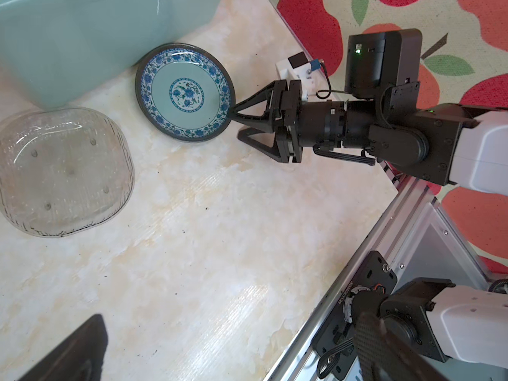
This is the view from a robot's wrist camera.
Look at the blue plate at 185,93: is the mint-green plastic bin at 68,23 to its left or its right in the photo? left
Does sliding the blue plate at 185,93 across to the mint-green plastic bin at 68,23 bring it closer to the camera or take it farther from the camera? closer
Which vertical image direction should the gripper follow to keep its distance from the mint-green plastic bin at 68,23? down
